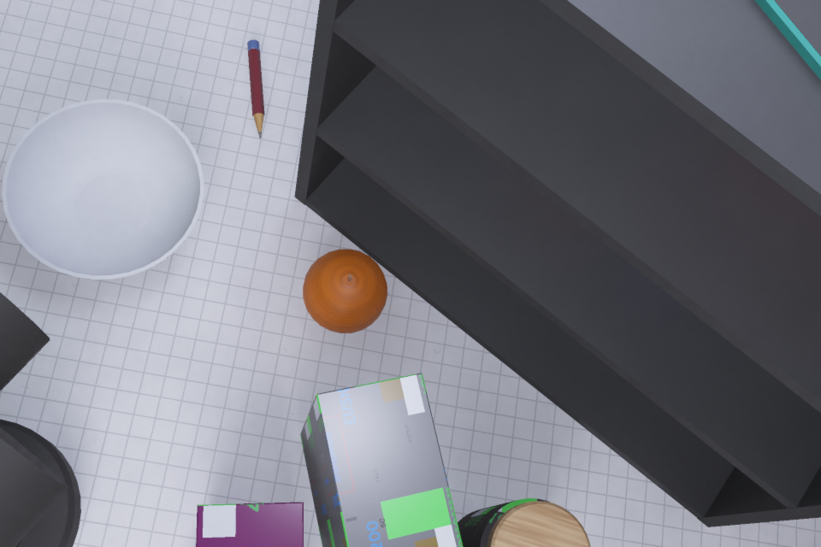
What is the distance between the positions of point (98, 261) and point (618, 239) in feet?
1.423

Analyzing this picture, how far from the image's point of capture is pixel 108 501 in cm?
71.9

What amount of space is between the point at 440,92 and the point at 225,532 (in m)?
0.312

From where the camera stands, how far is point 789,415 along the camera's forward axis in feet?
2.186

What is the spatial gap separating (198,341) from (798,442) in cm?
45.9

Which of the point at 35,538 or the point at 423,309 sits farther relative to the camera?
the point at 423,309

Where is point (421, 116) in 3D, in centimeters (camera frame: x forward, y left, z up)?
(68.8, -0.8, 11.4)

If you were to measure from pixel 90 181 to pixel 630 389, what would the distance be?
0.485 metres

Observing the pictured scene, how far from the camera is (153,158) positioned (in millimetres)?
790

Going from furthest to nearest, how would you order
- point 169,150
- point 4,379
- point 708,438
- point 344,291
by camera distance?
1. point 169,150
2. point 344,291
3. point 708,438
4. point 4,379

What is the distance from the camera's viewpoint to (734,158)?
55.7 cm

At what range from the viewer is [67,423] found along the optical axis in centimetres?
73.0

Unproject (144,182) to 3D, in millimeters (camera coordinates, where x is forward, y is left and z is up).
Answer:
(793, 223, 76)

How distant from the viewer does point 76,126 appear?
76.9 cm

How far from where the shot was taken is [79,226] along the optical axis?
2.536 feet

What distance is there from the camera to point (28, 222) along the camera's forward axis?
744mm

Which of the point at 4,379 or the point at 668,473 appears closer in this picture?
the point at 4,379
